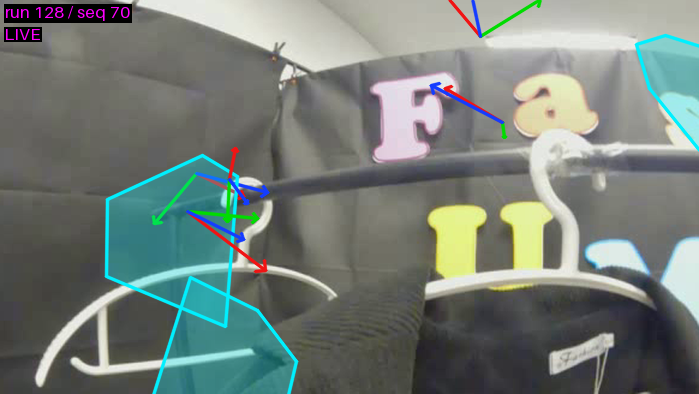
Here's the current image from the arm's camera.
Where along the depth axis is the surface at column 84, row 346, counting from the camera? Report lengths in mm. 659 mm.
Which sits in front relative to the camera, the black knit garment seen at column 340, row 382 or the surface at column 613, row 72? The black knit garment seen at column 340, row 382.
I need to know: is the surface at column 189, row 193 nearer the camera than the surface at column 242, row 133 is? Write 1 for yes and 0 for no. 1
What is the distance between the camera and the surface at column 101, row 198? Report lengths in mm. 797 mm.
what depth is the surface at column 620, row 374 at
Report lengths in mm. 197 mm.
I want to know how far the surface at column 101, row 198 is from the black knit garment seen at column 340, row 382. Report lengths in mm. 908 mm.
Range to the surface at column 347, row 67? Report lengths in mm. 1397 mm.
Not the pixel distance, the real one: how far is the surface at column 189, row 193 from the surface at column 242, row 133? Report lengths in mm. 334 mm.
